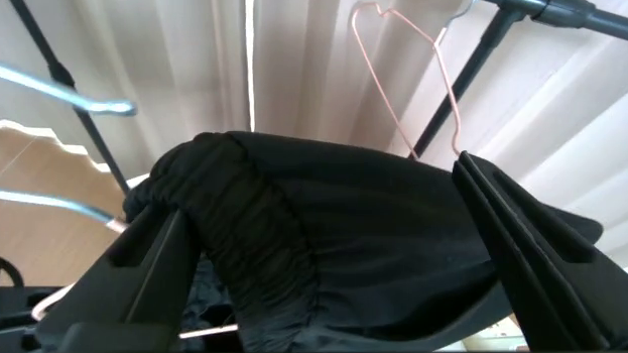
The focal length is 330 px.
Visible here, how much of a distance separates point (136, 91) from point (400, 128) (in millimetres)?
817

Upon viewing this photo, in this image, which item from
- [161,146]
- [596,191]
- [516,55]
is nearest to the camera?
[516,55]

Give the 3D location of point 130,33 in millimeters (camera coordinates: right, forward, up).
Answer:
(-477, 841, 371)

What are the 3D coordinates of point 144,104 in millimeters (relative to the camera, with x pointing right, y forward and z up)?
(-555, 1065, 236)

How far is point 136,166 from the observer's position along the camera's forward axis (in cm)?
144.3

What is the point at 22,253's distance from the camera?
128.0 cm

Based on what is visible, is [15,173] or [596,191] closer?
[596,191]

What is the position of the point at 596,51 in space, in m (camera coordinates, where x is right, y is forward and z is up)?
(0.522, 0.596, 0.230)

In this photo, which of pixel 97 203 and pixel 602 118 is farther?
pixel 97 203

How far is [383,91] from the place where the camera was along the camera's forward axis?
0.802 meters

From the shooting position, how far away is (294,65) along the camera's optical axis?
0.810 m

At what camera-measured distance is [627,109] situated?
2.196 feet

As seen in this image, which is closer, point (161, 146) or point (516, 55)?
point (516, 55)

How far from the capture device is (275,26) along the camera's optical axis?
734 mm

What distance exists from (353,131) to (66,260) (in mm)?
1251

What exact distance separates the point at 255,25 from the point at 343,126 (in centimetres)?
35.6

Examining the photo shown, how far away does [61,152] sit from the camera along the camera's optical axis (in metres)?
1.557

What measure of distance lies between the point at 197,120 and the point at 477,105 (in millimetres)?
827

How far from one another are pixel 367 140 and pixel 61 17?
0.885 metres

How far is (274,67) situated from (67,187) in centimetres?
125.1

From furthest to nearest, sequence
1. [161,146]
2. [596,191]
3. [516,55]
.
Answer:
[161,146]
[596,191]
[516,55]

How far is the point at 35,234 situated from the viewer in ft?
4.369

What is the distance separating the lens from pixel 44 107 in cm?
126.3
